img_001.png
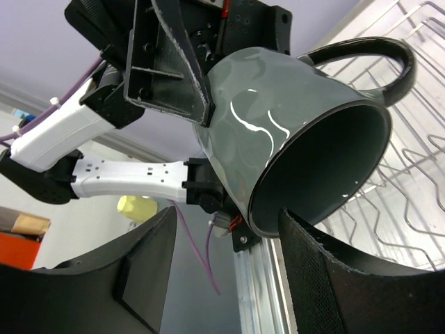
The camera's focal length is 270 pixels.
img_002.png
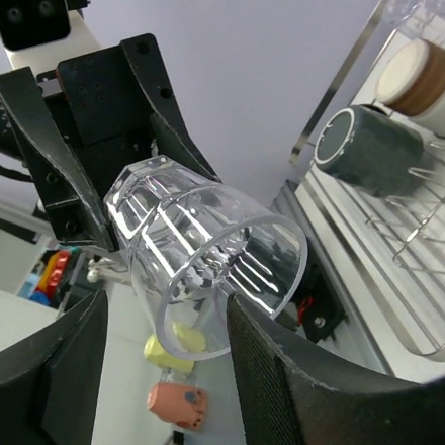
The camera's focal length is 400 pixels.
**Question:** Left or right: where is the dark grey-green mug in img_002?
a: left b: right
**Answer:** b

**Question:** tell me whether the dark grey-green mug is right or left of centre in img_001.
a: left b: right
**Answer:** b

